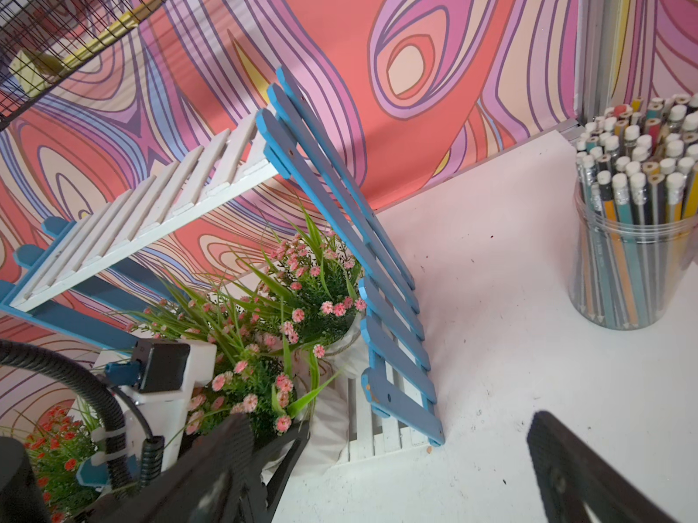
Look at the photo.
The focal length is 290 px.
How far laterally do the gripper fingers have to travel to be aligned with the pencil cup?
right by 18.1 cm

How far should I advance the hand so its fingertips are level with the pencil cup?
13.9 cm

